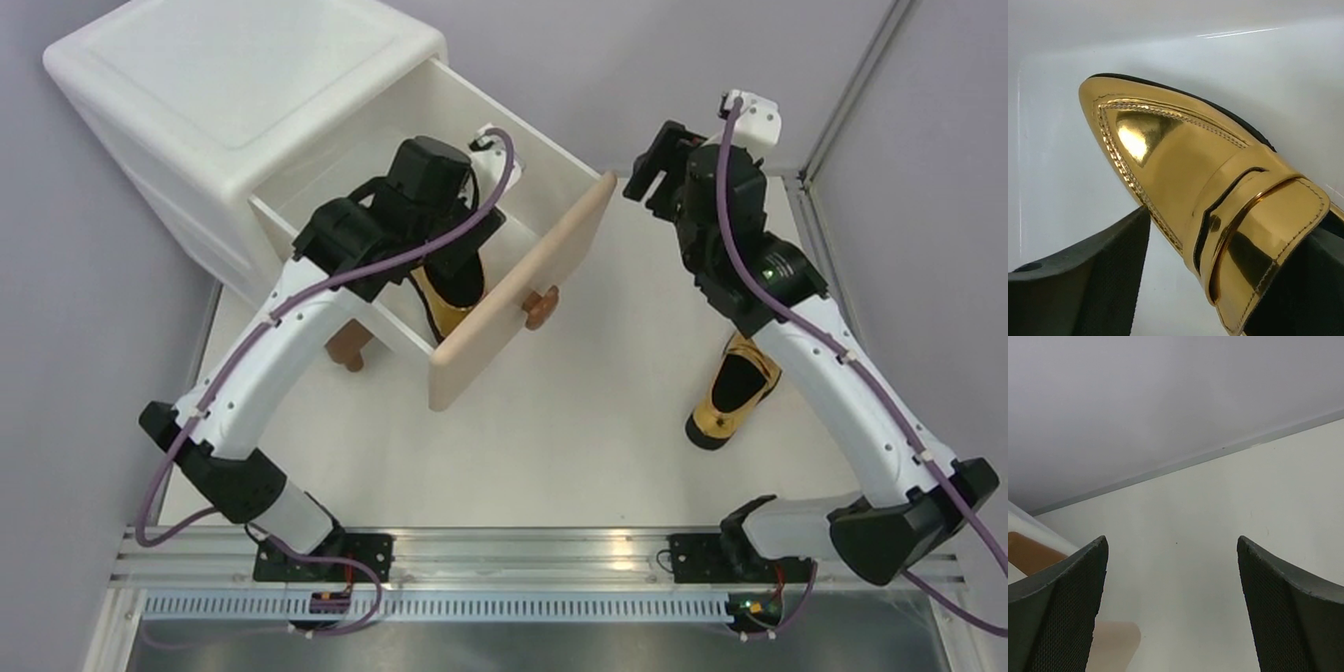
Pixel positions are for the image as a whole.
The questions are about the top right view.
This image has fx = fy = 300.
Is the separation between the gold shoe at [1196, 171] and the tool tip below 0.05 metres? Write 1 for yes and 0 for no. 1
